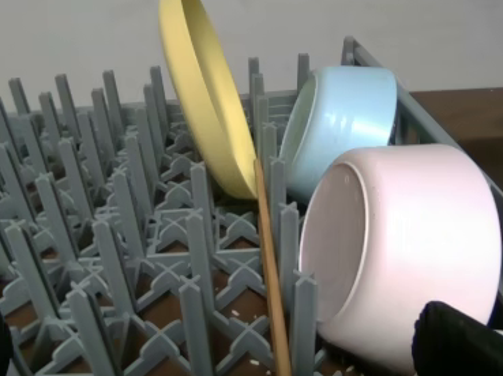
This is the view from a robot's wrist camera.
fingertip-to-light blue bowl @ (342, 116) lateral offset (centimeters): right by 9
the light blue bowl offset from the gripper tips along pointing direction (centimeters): 20
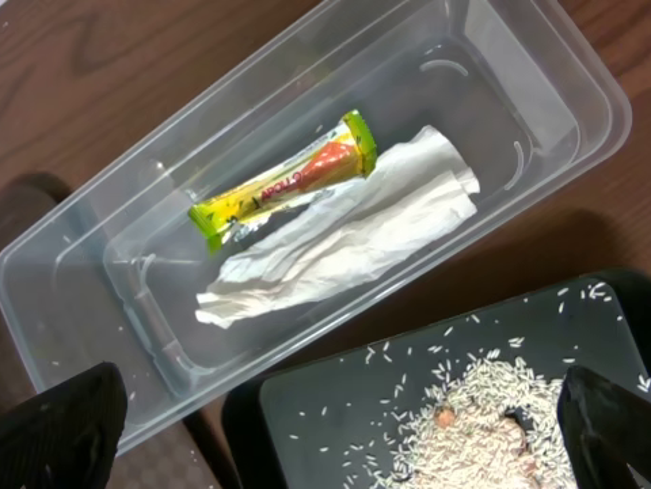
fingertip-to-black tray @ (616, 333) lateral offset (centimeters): right by 17
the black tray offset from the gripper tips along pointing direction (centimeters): 15
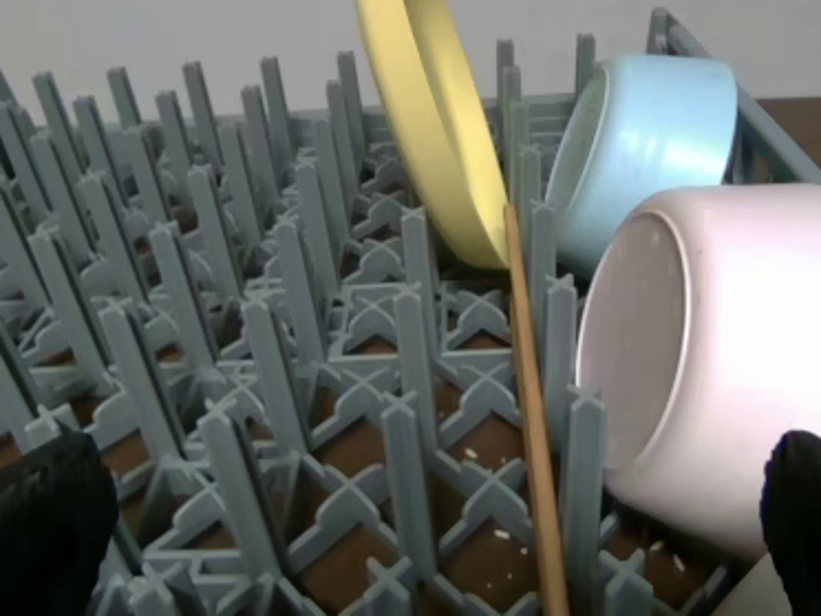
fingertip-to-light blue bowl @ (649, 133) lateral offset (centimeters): right by 9
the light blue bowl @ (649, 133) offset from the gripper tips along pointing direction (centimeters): 20
